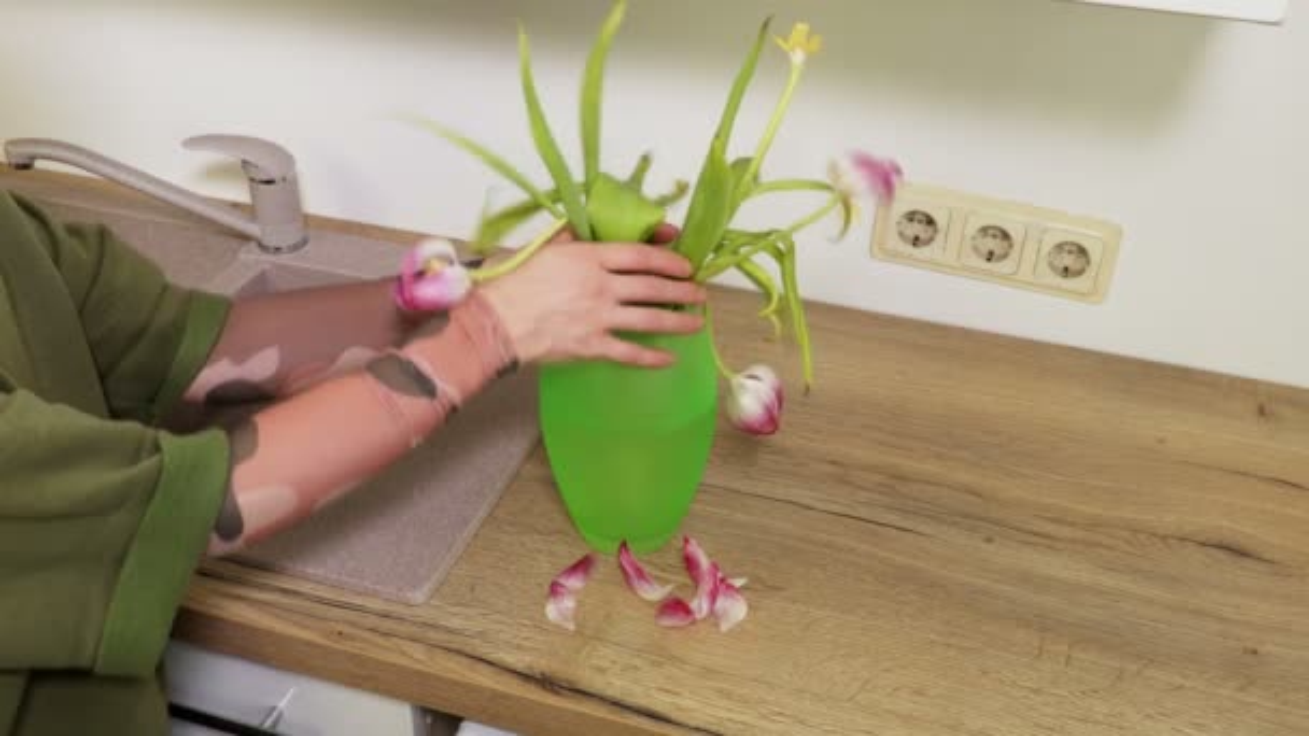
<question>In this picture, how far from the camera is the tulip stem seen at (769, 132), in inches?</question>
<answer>Around 64.3 inches.</answer>
